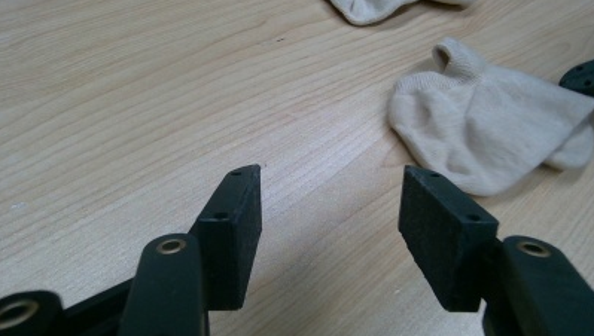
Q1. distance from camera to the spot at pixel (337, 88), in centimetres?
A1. It's about 19.0 cm away.

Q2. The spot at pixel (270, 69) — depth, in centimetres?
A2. Maybe 19.3 cm.

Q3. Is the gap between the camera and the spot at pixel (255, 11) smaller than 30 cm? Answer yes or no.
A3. Yes.

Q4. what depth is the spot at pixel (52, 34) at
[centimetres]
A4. About 19.0 cm from the camera.

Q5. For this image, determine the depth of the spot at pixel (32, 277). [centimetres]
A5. Looks like 11.8 cm.

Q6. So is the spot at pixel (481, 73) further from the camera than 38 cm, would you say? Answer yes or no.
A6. No.

